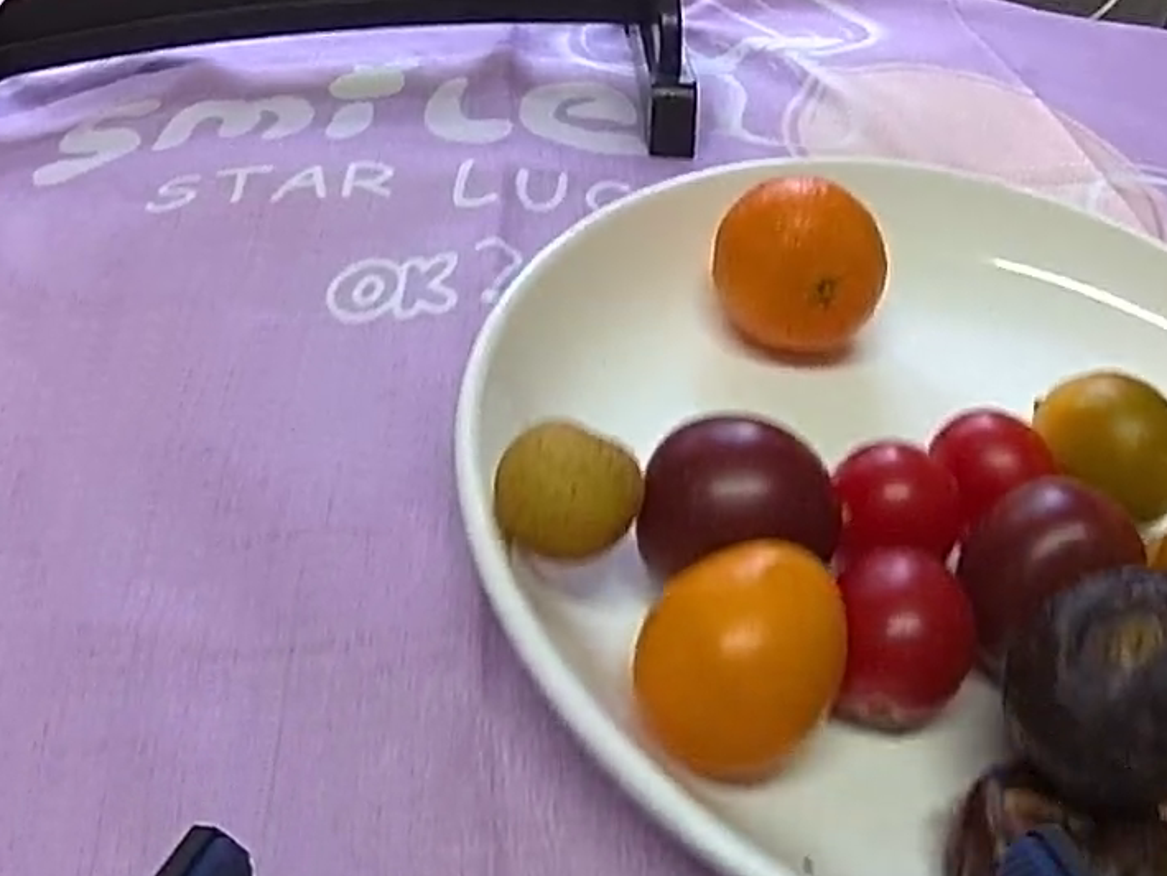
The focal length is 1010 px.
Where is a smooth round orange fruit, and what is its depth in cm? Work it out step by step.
Pixel: (741, 649)
Edges: (668, 582), (814, 728)
Size in pixels = sqrt((814 - 668)^2 + (728 - 582)^2) = 206 px
Real size: about 3.4 cm
Distance from the camera = focal length * real size / size in pixels = 1010 * 3.4 / 206 = 16.7 cm
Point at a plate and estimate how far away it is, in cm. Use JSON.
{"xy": [1016, 292], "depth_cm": 28.3}
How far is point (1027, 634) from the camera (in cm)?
15.9
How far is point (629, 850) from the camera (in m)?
0.177
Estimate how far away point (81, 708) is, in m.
0.187
